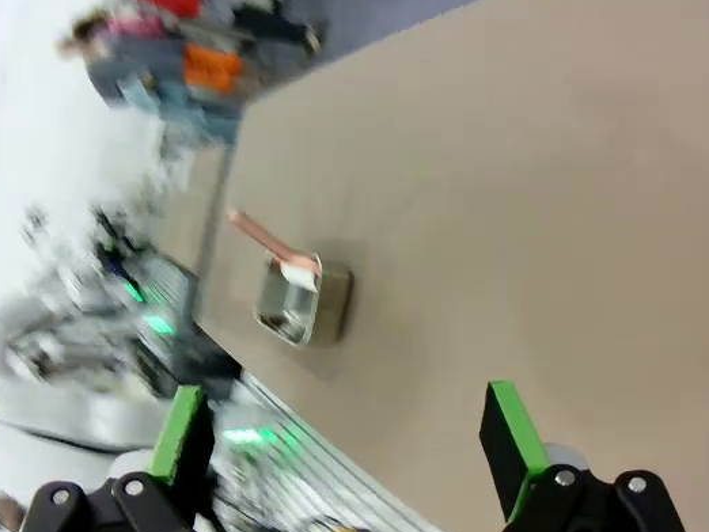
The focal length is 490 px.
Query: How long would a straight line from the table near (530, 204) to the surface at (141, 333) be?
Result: 2.013 meters
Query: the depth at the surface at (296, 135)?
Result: 0.915 meters
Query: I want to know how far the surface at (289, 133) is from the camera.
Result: 0.941 meters
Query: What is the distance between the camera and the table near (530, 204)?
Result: 0.438 meters
